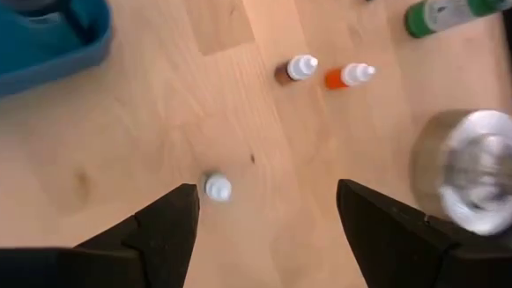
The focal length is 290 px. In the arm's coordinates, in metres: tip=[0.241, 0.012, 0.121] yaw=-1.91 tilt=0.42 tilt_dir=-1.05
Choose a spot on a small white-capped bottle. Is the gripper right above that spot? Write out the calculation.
Small white-capped bottle: at (217, 187)
Where the gripper would land: (211, 158)
Gap right in the picture ≈ 0.000 m
Gap up in the picture ≈ -0.017 m
Picture right, in the arm's axes = (cos(yaw), sin(yaw)) = (cos(-1.91), sin(-1.91)) = (-0.333, -0.943)
Picture up, in the arm's axes = (-sin(yaw), cos(yaw)) = (0.943, -0.333)
Move = gap right * picture right + gap up * picture up = 0.000 * (-0.333, -0.943) + (-0.017) * (0.943, -0.333) = (-0.016, 0.006) m
Goal = tip + move = (0.241, 0.012) + (-0.016, 0.006) = (0.225, 0.018) m
Distance to move = sqrt((-0.016)^2 + 0.006^2) = 0.017 m
Lined up (within 0.02 m)? 0.017 < 0.02, so yes
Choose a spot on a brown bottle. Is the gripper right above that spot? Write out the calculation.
Brown bottle: at (298, 68)
Where the gripper would land: (211, 158)
Gap right in the picture ≈ 0.059 m
Gap up in the picture ≈ 0.070 m
Picture right, in the arm's axes = (cos(yaw), sin(yaw)) = (cos(-1.91), sin(-1.91)) = (-0.333, -0.943)
Picture up, in the arm's axes = (-sin(yaw), cos(yaw)) = (0.943, -0.333)
Move = gap right * picture right + gap up * picture up = 0.059 * (-0.333, -0.943) + 0.070 * (0.943, -0.333) = (0.046, -0.079) m
Goal = tip + move = (0.241, 0.012) + (0.046, -0.079) = (0.287, -0.067) m
Distance to move = sqrt(0.046^2 + (-0.079)^2) = 0.091 m
Lined up (within 0.02 m)? 0.091 >= 0.02, so no
